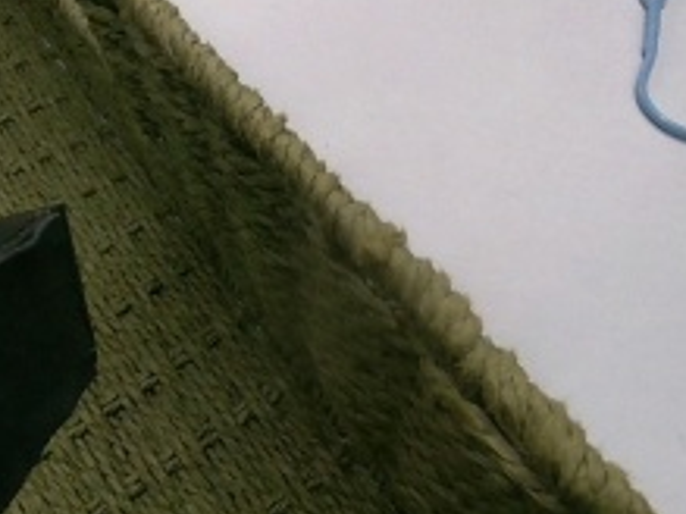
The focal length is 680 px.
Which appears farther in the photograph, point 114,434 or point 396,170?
point 396,170

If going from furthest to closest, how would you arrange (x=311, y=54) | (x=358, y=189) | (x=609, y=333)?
(x=311, y=54) > (x=358, y=189) > (x=609, y=333)

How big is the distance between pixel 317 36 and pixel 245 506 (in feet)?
0.65

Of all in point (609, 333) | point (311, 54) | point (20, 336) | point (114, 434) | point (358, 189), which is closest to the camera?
point (20, 336)

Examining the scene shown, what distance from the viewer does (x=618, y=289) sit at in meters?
0.23

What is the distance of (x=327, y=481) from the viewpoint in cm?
18.8

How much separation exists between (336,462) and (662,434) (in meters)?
0.10

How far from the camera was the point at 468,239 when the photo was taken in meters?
0.24

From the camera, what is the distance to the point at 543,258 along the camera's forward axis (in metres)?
0.23

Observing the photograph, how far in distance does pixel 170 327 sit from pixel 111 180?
0.212 feet

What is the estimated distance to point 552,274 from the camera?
22.9cm

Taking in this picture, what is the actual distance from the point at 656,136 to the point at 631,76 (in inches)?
1.34

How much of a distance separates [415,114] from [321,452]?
5.52 inches

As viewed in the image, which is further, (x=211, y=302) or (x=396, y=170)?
(x=396, y=170)

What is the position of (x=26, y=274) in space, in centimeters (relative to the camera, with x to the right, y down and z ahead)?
(-3.5, 0.2, 7.8)

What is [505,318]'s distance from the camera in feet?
0.72

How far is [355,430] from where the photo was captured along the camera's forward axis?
18.3 centimetres

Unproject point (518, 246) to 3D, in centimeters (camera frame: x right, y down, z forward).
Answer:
(6.1, -0.4, 23.5)

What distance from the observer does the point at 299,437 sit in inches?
7.68

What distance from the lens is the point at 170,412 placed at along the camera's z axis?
19.9 centimetres

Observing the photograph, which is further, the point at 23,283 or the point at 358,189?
the point at 358,189

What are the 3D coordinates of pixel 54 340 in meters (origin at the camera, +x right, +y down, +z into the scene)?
(-0.034, 0.010, 0.083)

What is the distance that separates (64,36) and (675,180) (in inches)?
9.52
